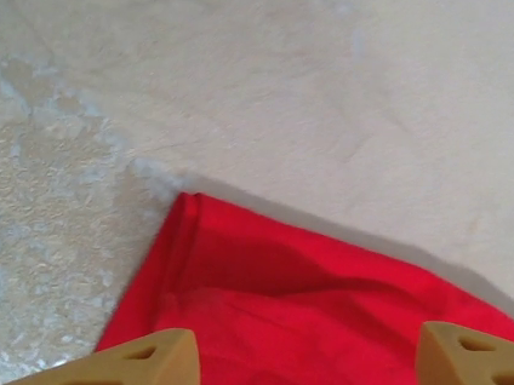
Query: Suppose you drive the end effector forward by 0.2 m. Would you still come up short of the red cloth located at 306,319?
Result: No.
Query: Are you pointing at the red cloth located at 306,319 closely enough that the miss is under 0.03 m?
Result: No.
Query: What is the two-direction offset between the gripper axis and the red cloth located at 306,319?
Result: Right 0.001 m, then down 0.059 m.
